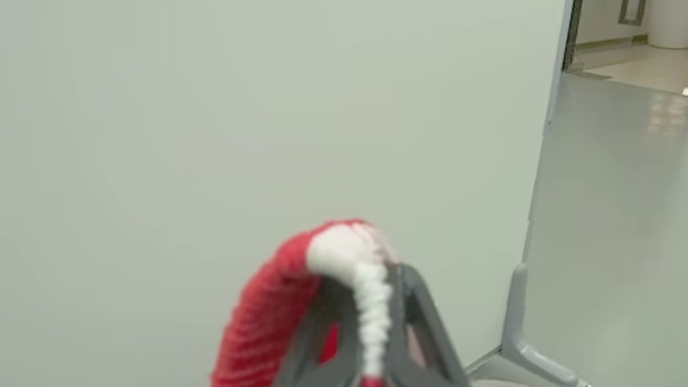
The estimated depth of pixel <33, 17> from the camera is 49.5 cm.
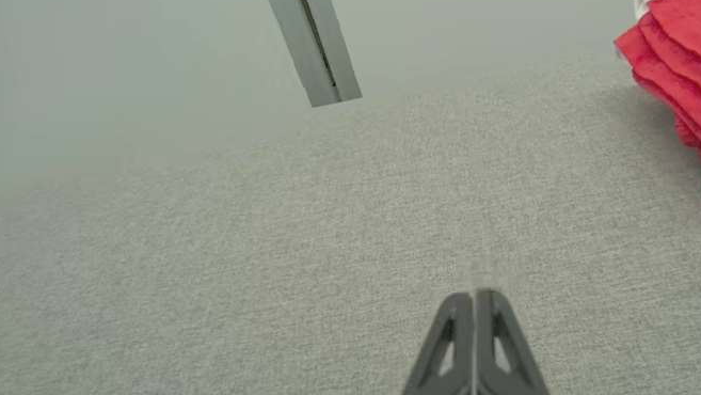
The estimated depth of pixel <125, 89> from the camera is 84.6 cm.
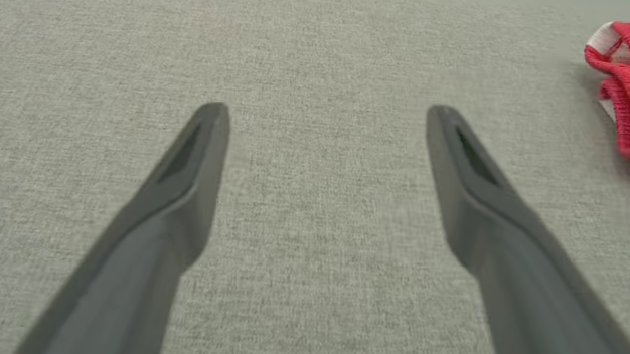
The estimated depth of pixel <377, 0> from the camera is 34.2 cm.
